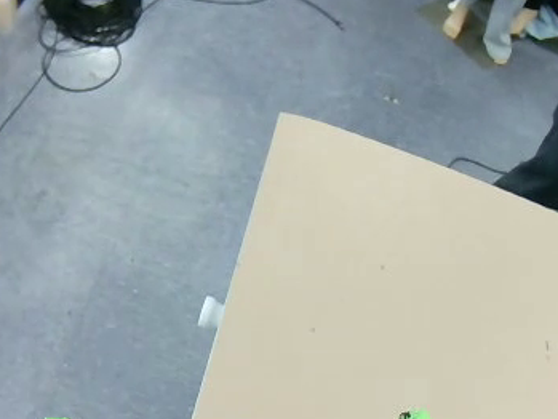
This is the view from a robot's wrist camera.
From the lens, the surface at (234,112) is about 1.6 m away.
Weighing the surface at (159,15) against the surface at (322,392) for camera distance, the nearer is the surface at (322,392).
In the comparison between the surface at (167,338) and the surface at (293,127), the closer to the camera is the surface at (293,127).
The picture puts the surface at (461,346) at a depth of 0.5 m.
